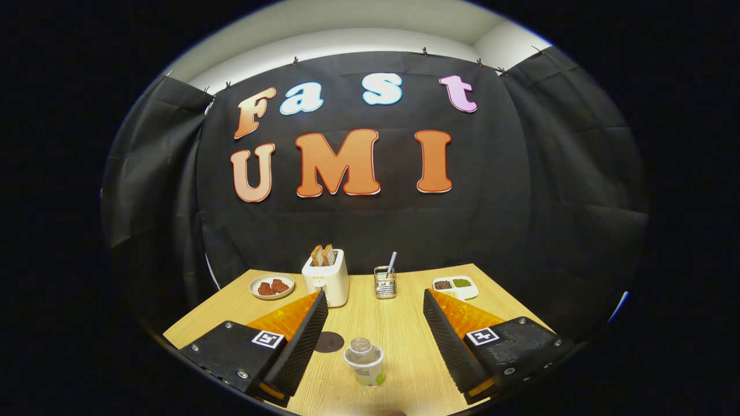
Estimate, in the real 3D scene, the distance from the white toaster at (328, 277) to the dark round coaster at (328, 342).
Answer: 217 mm
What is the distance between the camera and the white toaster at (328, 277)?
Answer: 507 mm
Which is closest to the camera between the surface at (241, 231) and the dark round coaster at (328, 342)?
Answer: The dark round coaster at (328, 342)
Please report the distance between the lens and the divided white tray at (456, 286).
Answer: 572 mm
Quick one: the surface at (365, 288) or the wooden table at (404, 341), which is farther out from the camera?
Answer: The surface at (365, 288)
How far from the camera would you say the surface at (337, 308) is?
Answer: 518 mm
